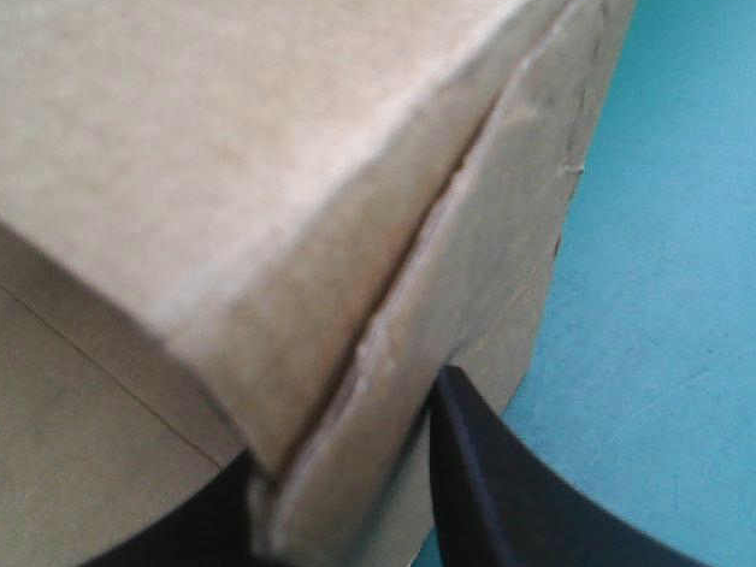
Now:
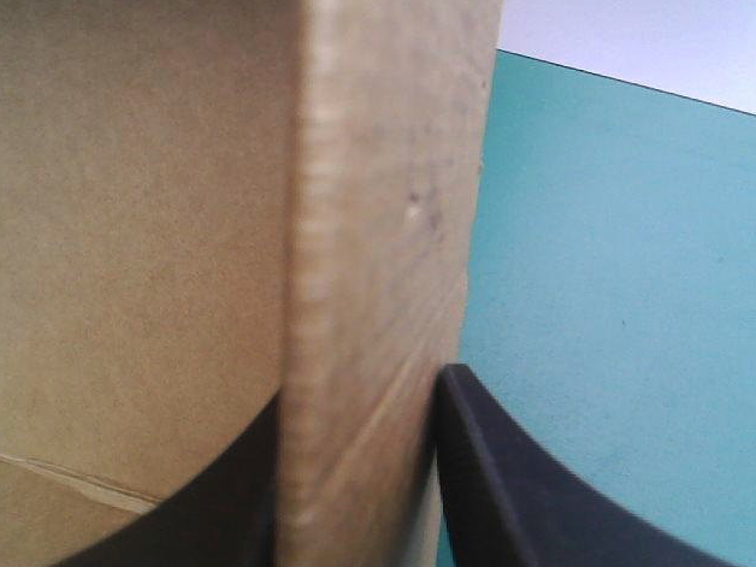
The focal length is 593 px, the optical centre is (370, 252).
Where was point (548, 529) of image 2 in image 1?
on the gripper
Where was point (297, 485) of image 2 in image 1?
moved
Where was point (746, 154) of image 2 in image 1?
out of view
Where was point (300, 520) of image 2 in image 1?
moved
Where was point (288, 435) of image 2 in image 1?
on the gripper
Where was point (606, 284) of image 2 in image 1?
out of view
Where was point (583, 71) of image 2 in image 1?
out of view
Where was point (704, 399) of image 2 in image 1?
out of view
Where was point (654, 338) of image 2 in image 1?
out of view
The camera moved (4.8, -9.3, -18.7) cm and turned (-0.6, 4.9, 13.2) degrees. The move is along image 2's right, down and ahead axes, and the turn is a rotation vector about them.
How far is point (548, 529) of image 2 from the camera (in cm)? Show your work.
Same point in image 1: it moves with the camera, so can't triangulate
Estimated depth ≈ 6.6 cm
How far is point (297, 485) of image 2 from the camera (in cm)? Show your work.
Same point in image 1: it moved, so can't triangulate
Estimated depth ≈ 7.0 cm
